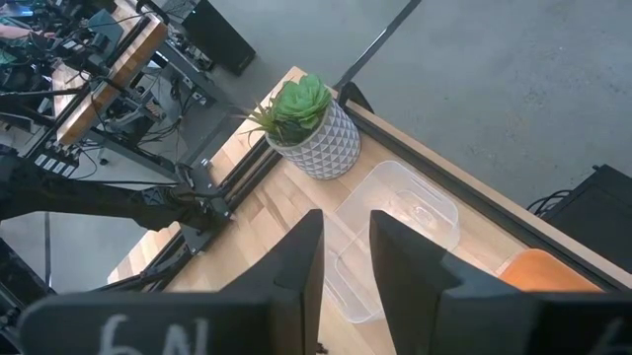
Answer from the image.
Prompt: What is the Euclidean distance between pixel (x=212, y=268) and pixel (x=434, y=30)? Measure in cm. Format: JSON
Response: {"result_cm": 169.5}

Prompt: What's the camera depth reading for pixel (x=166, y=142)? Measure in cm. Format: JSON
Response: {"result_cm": 236.9}

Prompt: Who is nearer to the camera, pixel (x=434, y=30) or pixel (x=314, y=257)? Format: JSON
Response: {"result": "pixel (x=314, y=257)"}

